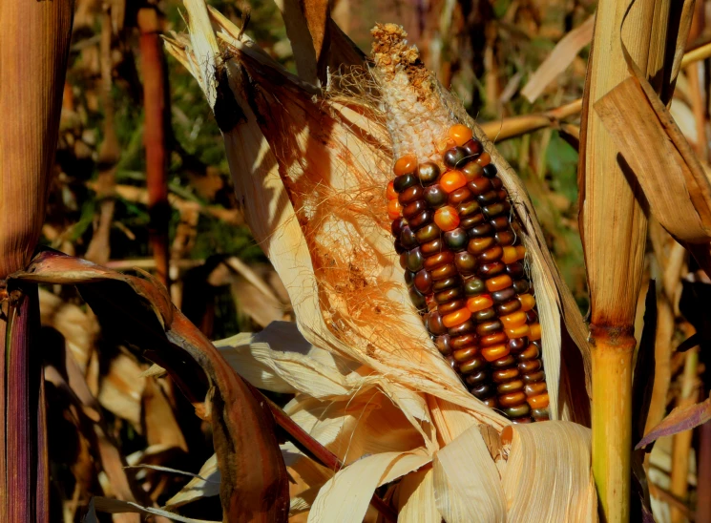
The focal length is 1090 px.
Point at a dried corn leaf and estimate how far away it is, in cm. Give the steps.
Location: (174, 352)
Edges: (48, 251), (286, 509)
Apparent size = √((286 - 48)² + (509 - 251)²) = 351 px
True size ≈ 12.6 cm
Depth = focal length × true size / apparent size = 1090 × 12.6 / 351 = 39.1 cm
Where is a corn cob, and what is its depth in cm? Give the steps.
Location: (470, 274)
Edges: (438, 145), (518, 420)
Apparent size = √((518 - 438)² + (420 - 145)²) = 286 px
True size ≈ 11.8 cm
Depth = focal length × true size / apparent size = 1090 × 11.8 / 286 = 45.0 cm
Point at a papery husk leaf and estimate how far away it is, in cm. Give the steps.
Location: (549, 473)
Edges: (536, 423), (560, 520)
Apparent size = √((560 - 536)² + (520 - 423)²) = 100 px
True size ≈ 3.7 cm
Depth = focal length × true size / apparent size = 1090 × 3.7 / 100 = 40.3 cm
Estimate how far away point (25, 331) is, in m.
0.385
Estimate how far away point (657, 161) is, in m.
0.386
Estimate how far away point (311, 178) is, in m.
0.496
